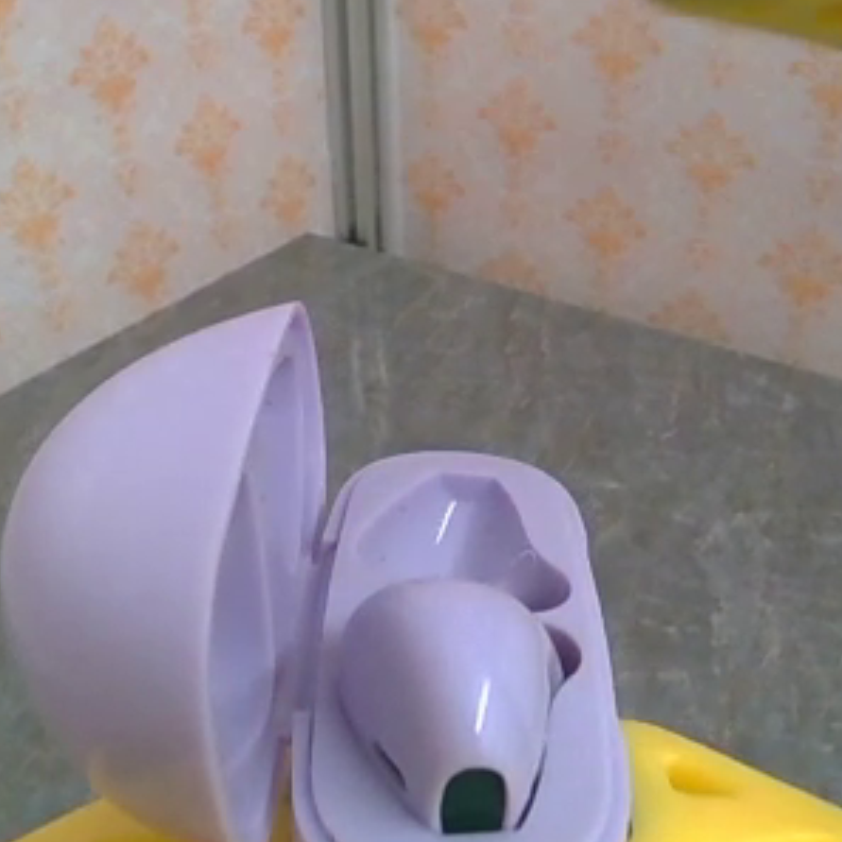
Question: Were the lid and the lilac earbud at (449, 664) swapped, would the camera then see the lilac earbud at (449, 664) to the left or right of the lid?
Answer: Left

Question: Compared with the left side of the image, does the right side show more or less of the lid?
Answer: Less

